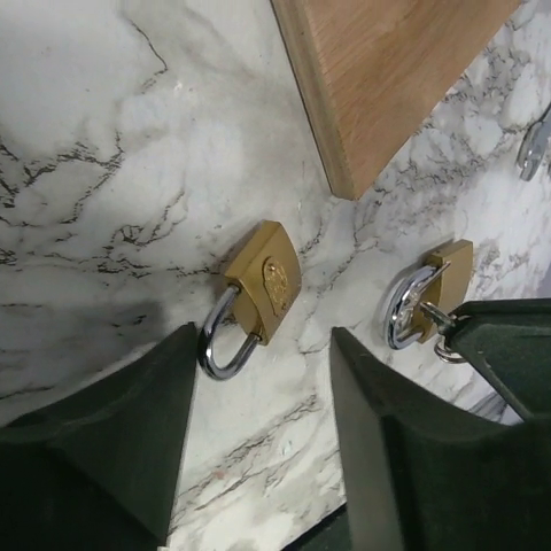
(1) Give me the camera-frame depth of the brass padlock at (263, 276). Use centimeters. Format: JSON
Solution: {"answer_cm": 16}
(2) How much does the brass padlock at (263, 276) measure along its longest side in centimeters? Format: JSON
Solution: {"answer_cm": 6}
